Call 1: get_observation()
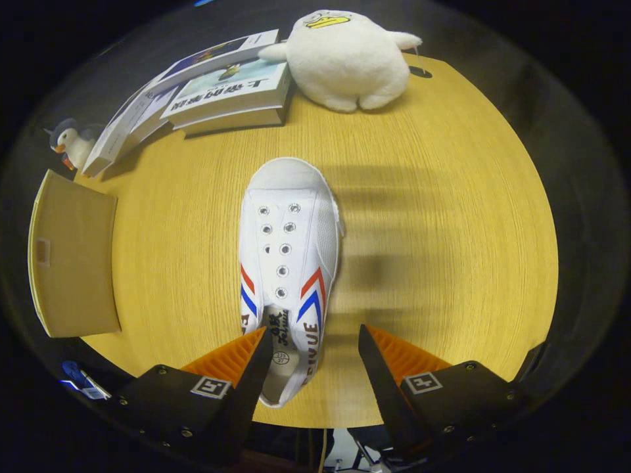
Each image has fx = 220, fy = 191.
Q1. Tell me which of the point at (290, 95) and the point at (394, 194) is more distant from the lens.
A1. The point at (290, 95), it's more distant.

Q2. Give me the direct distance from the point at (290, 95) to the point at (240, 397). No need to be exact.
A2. 370mm

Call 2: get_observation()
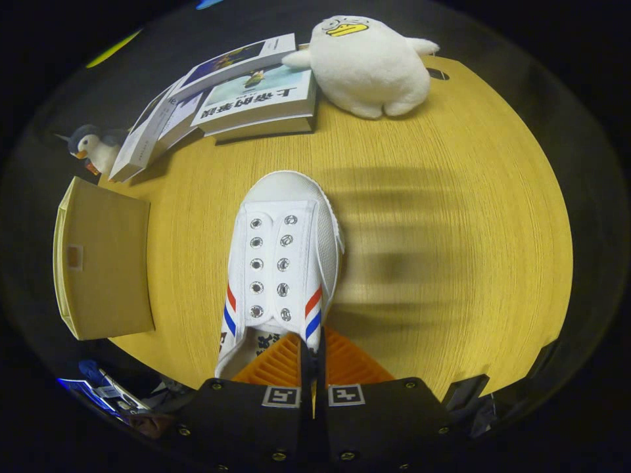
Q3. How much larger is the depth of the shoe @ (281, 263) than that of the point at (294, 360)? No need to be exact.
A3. Around 41mm deeper.

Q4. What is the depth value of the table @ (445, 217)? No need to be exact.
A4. Its depth is about 210mm.

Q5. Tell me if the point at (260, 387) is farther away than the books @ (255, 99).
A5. no

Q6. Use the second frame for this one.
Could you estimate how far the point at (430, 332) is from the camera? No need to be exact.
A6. 194mm or so.

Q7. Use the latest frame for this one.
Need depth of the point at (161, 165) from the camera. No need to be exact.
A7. It's 332mm away.

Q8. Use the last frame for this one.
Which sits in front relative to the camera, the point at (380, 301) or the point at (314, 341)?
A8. The point at (314, 341), I think.

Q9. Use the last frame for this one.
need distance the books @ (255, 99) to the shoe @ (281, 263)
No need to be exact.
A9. Estimated: 235mm.

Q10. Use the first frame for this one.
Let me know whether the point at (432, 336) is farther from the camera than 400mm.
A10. no

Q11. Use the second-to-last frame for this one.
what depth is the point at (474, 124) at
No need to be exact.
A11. I'd estimate 214mm.

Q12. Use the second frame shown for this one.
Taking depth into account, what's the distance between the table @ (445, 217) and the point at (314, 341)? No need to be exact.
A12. Around 200mm, point to point.

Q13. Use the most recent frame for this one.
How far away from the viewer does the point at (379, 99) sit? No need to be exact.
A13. Approximately 207mm.

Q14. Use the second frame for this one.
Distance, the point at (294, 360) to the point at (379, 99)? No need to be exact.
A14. My estimate is 306mm.

